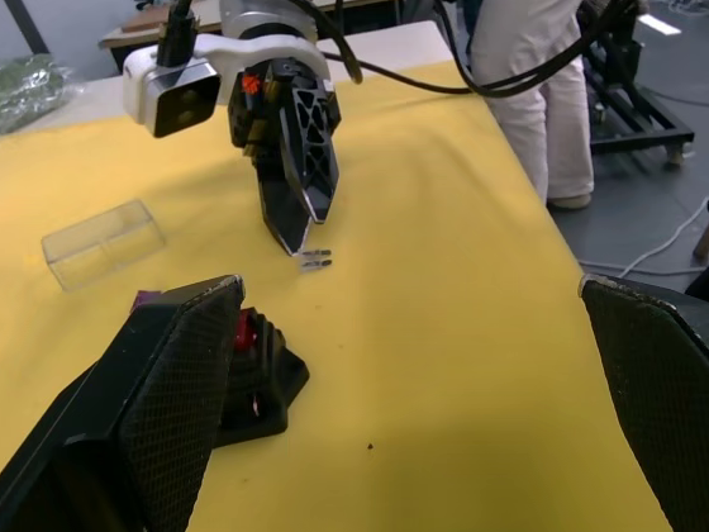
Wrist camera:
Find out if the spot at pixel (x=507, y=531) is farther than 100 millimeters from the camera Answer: Yes.
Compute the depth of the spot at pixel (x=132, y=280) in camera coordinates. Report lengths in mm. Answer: 303 millimeters.
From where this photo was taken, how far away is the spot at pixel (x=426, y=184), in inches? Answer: 12.8 inches.
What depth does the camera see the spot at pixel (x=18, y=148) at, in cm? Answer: 54.6 centimeters.
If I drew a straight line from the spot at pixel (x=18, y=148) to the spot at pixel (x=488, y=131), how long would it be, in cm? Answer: 49.4 centimeters.
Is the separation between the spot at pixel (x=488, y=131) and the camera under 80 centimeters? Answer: Yes.
